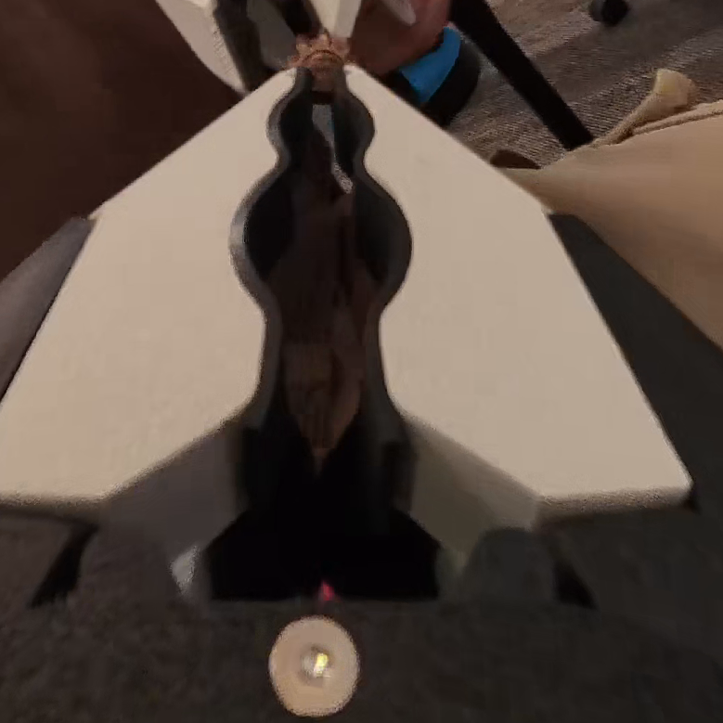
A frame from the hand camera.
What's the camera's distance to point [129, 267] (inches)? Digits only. 3
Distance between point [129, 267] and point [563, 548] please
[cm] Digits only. 5
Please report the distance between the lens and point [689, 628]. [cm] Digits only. 6
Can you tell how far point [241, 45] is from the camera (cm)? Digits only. 16
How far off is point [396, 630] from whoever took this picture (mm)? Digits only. 59
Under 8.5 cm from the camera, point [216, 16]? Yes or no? no
